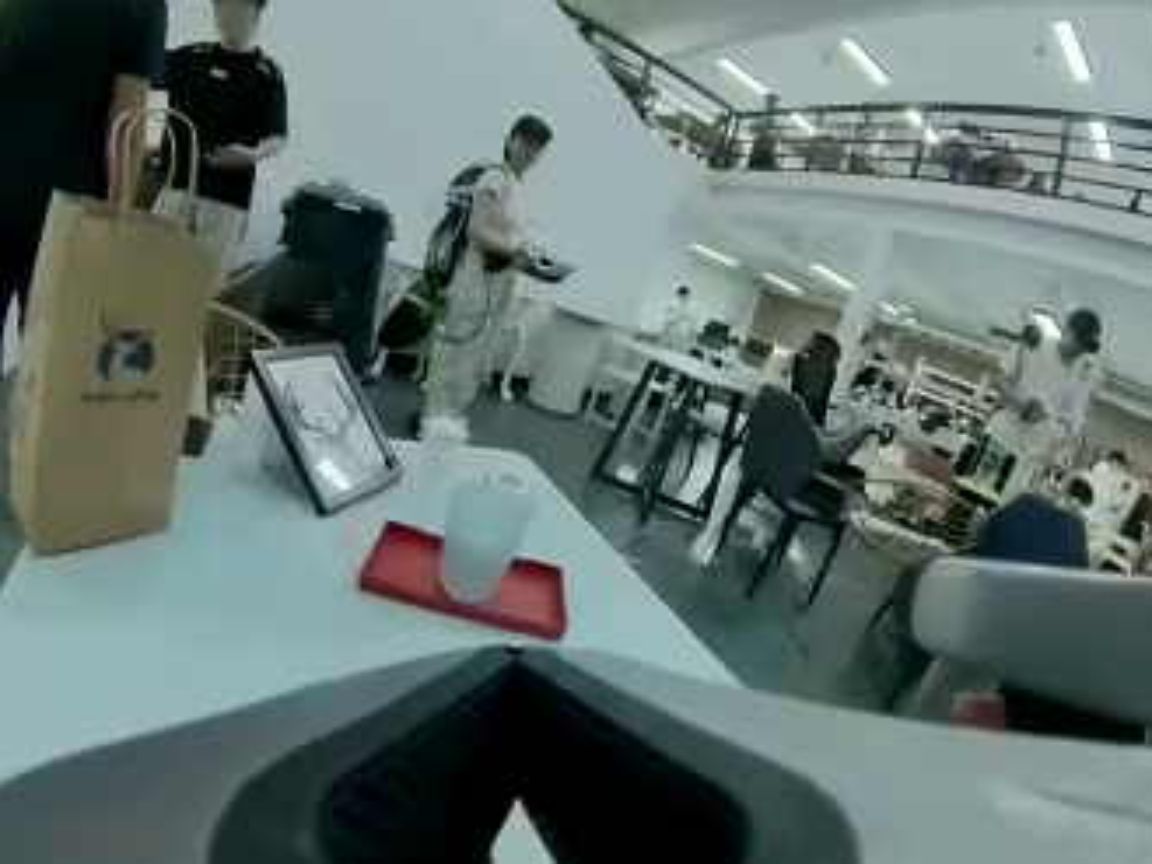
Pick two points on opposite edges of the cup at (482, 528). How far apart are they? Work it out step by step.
Physical size ≈ 12.8 cm
Endpoints: (459, 600), (502, 471)
Apparent size = sqrt((502 - 459)^2 + (600 - 471)^2) = 136 px
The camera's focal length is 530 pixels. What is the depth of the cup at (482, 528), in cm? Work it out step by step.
Depth = focal length * physical size / apparent size = 530 * 12.8 / 136 = 49.9 cm
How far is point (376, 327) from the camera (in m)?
2.657
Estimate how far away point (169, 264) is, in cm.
34.3
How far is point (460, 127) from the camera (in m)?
2.962
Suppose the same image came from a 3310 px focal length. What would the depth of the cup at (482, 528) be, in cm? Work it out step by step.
Depth = focal length * physical size / apparent size = 3310 * 12.8 / 136 = 311.5 cm
